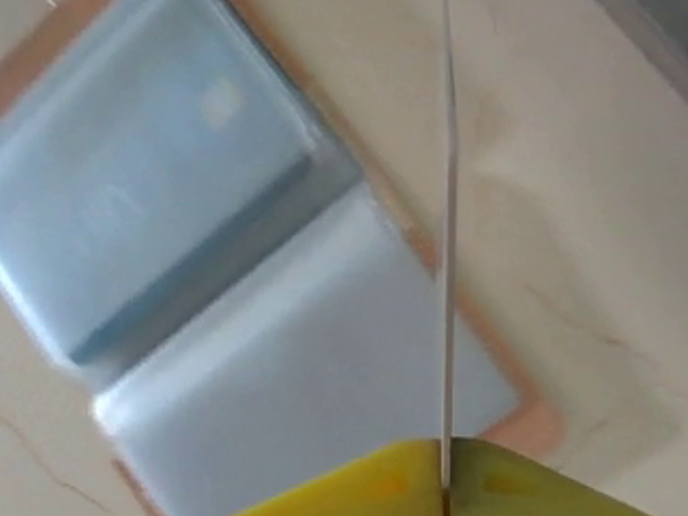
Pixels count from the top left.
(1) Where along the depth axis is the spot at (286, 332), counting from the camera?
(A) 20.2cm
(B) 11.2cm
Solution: A
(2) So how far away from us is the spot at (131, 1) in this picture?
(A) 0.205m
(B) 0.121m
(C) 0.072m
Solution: A
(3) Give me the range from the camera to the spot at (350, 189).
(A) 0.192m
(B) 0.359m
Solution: A
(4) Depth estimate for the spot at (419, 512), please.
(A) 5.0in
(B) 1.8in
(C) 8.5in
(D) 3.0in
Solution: D
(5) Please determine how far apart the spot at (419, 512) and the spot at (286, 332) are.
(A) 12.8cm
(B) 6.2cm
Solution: A
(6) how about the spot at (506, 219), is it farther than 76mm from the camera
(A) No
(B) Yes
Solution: B
